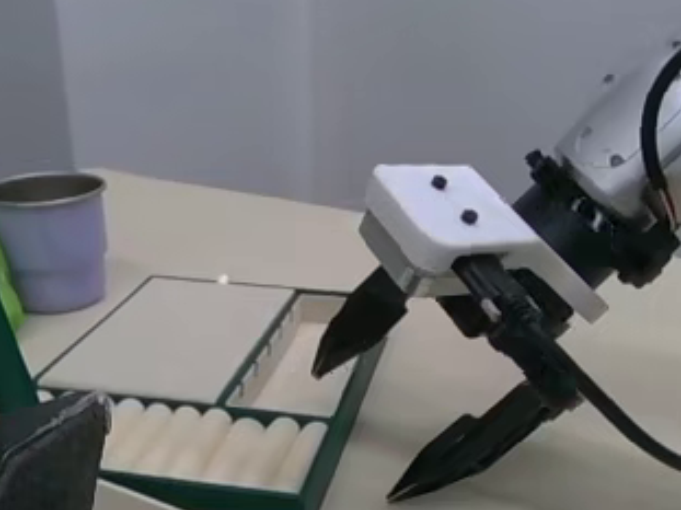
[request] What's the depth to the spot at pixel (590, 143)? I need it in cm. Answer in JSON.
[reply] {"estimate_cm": 33.0}
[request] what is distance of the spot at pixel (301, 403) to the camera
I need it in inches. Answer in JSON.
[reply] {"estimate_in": 16.7}
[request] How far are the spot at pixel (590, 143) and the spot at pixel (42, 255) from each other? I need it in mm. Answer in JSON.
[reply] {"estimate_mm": 334}
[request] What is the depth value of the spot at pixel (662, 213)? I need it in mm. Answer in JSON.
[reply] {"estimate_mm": 326}
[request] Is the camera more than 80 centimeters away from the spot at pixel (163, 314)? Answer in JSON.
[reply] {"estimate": false}
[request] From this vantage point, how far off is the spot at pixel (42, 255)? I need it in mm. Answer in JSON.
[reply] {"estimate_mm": 520}
